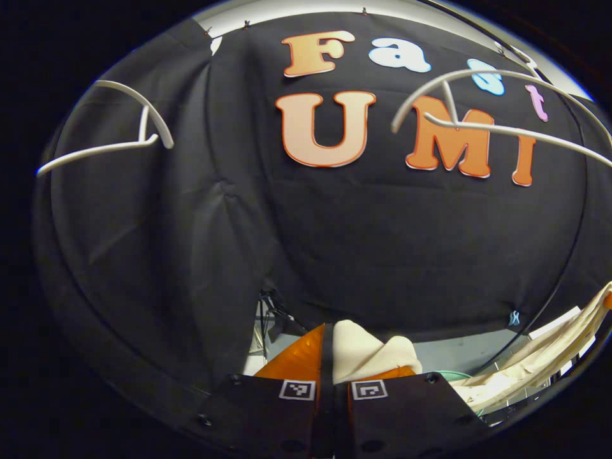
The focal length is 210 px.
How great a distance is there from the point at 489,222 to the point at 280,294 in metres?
0.983

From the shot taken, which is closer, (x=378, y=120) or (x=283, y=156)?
(x=378, y=120)

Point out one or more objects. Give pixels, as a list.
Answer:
- white hanger [500,127]
- cream garment [367,347]

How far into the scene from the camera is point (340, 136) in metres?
0.593

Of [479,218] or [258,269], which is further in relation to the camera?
[258,269]

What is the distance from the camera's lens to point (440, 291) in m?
0.756

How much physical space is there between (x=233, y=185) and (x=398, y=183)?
1.853 feet

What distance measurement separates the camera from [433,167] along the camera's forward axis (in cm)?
53.9

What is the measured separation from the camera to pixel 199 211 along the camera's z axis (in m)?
0.596

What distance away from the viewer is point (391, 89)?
0.475 meters

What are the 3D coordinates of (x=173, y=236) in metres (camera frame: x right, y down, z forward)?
(-0.404, 0.023, 0.525)

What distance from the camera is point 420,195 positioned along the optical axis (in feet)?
1.985

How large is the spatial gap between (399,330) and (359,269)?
1.876 ft

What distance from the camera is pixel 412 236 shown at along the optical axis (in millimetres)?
678

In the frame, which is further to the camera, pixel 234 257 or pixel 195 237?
pixel 234 257

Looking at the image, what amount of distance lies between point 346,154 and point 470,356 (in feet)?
4.782

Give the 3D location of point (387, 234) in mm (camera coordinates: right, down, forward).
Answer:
(297, 20, 700)

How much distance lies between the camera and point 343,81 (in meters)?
0.504
